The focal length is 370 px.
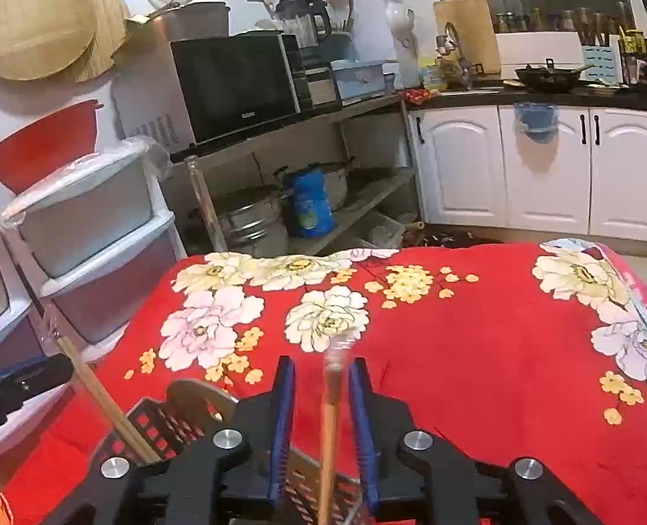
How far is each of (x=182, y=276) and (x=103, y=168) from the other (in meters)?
0.255

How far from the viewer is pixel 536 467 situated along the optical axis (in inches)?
2.44

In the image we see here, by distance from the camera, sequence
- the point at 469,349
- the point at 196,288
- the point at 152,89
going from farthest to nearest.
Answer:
the point at 152,89
the point at 196,288
the point at 469,349

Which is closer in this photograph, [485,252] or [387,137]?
[485,252]

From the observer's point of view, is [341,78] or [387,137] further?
[387,137]

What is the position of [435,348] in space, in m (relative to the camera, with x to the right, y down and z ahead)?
(0.117, 0.089, 0.365)

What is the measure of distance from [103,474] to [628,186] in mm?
1755

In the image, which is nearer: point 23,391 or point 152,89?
point 23,391

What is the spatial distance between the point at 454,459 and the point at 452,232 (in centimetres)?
180.1

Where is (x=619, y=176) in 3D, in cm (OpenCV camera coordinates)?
(123.7, -37.8, 113.8)

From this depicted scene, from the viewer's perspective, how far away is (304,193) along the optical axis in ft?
3.473

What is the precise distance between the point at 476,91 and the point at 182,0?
4.150 ft

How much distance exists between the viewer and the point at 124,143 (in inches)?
24.25

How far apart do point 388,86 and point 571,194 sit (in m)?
0.966

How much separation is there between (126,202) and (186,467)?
71.9 centimetres

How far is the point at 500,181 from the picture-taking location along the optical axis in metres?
1.491

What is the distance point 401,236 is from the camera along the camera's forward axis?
1450 millimetres

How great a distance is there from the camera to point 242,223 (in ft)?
2.867

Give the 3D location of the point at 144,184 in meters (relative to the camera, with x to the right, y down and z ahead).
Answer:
(-0.377, -0.169, 0.699)

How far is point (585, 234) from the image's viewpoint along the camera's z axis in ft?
4.466

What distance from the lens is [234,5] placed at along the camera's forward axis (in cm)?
117.5

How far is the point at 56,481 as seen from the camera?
0.280 m

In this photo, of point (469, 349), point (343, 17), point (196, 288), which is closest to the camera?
point (469, 349)
